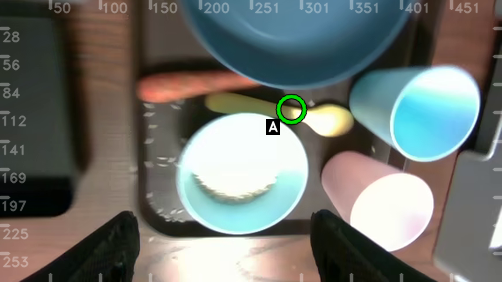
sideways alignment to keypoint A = Right: 7 cm
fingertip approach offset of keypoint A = 20 cm
